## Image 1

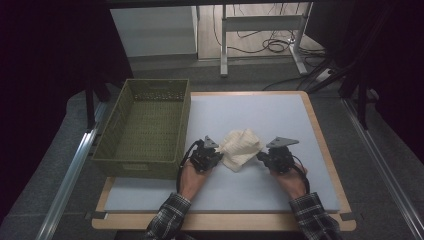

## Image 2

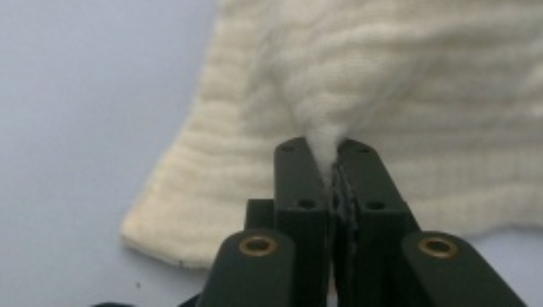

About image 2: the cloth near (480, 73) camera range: 0.115 metres.
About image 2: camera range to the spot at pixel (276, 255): 0.071 metres.
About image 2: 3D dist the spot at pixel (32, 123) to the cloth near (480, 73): 0.131 metres.
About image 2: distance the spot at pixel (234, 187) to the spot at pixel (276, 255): 0.049 metres.
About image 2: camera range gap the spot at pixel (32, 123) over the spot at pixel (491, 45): 0.035 metres.
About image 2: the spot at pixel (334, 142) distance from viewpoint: 0.108 metres.
